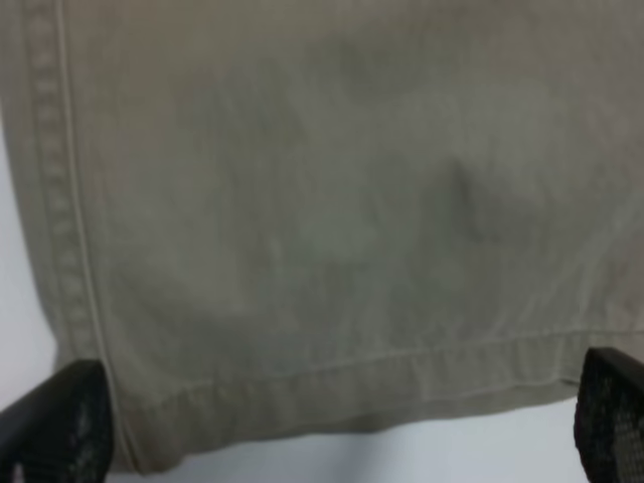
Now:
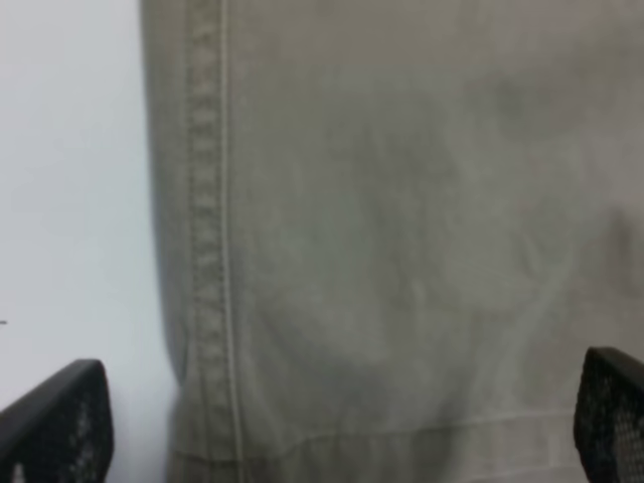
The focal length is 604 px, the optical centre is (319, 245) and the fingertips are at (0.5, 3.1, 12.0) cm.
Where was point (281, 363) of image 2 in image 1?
[147, 322]
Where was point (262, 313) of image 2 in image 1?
[122, 276]
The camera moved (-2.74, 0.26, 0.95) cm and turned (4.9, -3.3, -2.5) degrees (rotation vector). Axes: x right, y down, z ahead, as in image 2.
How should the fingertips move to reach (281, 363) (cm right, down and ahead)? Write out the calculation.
Same point in image 1: (147, 322)
Lens distortion: small
With the camera's turn undone = (147, 322) rotated by (-4.9, 3.3, 2.5) degrees = (178, 367)
Disparity in x = 178 - 281 = -103 px
Pixels from centre = 178 - 319 = -141 px
Depth = (focal length * move right - pixels from centre * move ahead) / disparity = (604 * (-2.74) - (-141) * 0.95) / (-103) = (-1654.96 - (-133.95)) / (-103) = -1521.01 / (-103) = 14.8 cm
Right of the camera = (x - centre x) * depth / focal length = (281 - 319) * 14.8 / 604 = -0.9 cm
Down from the camera = (y - centre y) * depth / focal length = (363 - 245) * 14.8 / 604 = 2.9 cm
Offset = (right, down, depth) - fingertips = (-0.9, 2.9, 14.8) - (0.5, 3.1, 12.0) = (-1.4, -0.2, 2.8) cm
If I closed now, would that point be between the fingertips? no
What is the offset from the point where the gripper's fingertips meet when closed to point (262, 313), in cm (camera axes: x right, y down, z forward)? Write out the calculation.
Same point in image 1: (122, 276)
Lens distortion: small
With the camera's turn undone = (122, 276) rotated by (-4.9, 3.3, 2.5) degrees = (156, 319)
Disparity in x = 156 - 262 = -106 px
Pixels from centre = 156 - 319 = -163 px
Depth = (focal length * move right - pixels from centre * move ahead) / disparity = (604 * (-2.74) - (-163) * 0.95) / (-106) = (-1654.96 - (-154.85)) / (-106) = -1500.11 / (-106) = 14.2 cm
Right of the camera = (x - centre x) * depth / focal length = (262 - 319) * 14.2 / 604 = -1.3 cm
Down from the camera = (y - centre y) * depth / focal length = (313 - 245) * 14.2 / 604 = 1.6 cm
Offset = (right, down, depth) - fingertips = (-1.3, 1.6, 14.2) - (0.5, 3.1, 12.0) = (-1.8, -1.5, 2.2) cm
If I closed now, would that point be between the fingertips? no
